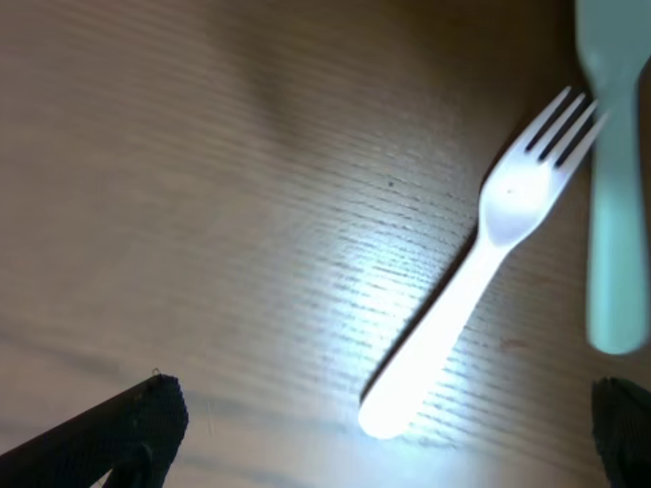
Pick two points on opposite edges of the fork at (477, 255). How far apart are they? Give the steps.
True size: about 16.5 cm
Edges: (363, 429), (582, 96)
Size in pixels = sqrt((582 - 363)^2 + (429 - 96)^2) = 399 px
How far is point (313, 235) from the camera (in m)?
0.173
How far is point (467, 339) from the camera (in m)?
0.184
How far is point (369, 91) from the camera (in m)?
0.153
